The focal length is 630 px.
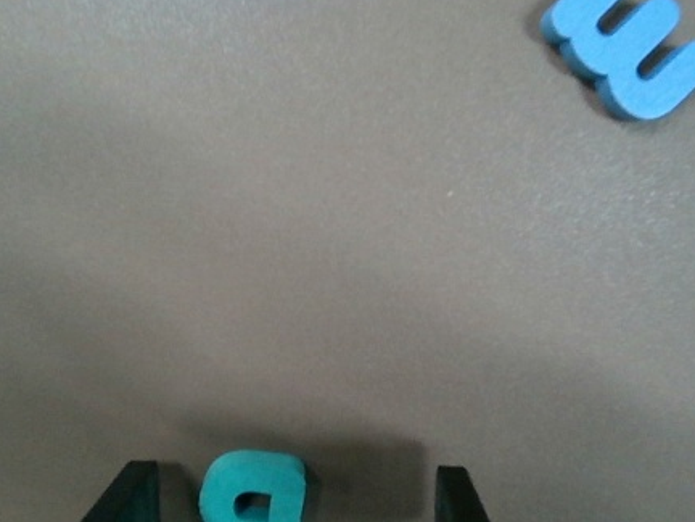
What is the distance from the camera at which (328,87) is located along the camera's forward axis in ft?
0.481

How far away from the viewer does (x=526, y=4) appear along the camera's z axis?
14.7 centimetres

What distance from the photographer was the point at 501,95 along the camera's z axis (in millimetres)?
149

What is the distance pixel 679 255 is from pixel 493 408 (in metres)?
0.060

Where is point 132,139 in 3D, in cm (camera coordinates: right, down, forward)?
(-5.0, -2.8, 14.6)

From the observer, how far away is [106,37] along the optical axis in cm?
14.3

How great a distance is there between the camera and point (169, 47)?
0.471ft

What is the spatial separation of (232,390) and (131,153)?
6.2 cm

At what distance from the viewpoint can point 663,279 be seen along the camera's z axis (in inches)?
6.14

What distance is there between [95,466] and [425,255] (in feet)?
0.321

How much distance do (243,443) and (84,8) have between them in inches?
4.32

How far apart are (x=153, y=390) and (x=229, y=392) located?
1.9cm

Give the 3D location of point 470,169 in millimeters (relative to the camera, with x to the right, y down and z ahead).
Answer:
(29, -22, 151)

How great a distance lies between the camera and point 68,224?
0.147 m

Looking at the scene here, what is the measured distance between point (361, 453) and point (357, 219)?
59 mm

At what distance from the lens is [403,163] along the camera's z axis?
0.490 feet

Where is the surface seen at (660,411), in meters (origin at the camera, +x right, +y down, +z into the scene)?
(0.080, 0.039, 0.160)

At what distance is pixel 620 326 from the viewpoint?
15.7 cm
